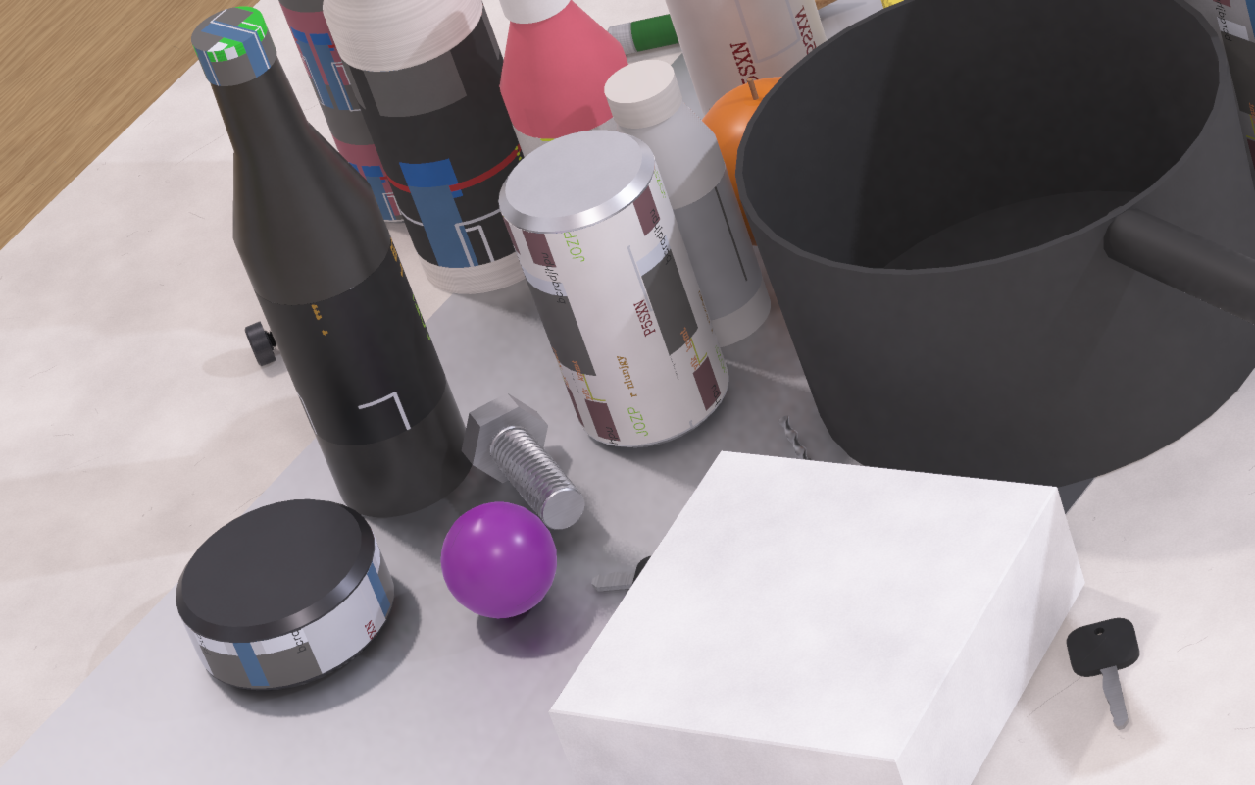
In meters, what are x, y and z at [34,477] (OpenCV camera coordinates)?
(-0.261, 0.037, 1.963)

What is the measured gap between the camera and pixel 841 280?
1.718 metres

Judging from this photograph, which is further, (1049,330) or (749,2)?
(749,2)

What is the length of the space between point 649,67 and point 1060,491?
253 millimetres

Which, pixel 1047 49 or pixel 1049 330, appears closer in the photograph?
pixel 1049 330

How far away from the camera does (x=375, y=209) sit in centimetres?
180.2

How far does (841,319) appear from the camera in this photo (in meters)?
1.736

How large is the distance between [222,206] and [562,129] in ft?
0.893

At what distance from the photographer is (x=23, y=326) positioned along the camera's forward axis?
2061 mm

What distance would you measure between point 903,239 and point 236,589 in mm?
327

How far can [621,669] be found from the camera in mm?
1666

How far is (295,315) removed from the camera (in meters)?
1.803

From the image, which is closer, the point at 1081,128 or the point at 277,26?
the point at 1081,128

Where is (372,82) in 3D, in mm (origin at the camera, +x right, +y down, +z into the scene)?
(-110, -133, 1913)

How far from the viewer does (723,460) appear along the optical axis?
1748 millimetres

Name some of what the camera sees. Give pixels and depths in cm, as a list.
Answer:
- bottle (330,286): 179.3 cm
- bolt (522,458): 183.0 cm

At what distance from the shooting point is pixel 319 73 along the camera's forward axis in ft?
6.528

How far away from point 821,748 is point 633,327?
27.0 centimetres
